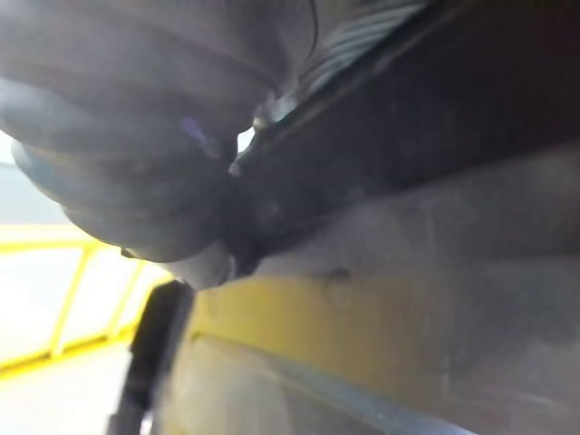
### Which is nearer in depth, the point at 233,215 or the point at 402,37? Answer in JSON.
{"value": "point at 402,37"}

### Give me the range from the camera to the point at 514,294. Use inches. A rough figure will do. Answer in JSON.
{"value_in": 2}

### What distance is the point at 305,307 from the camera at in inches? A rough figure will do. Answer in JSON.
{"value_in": 5}

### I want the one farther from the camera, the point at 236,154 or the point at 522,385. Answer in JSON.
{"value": "point at 236,154"}

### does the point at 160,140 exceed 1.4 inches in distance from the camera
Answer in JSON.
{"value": true}

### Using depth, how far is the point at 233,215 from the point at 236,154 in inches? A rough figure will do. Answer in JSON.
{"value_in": 1}

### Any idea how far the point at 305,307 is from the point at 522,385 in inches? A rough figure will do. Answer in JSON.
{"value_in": 3}

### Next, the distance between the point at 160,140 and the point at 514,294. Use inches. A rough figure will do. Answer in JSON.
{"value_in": 3}

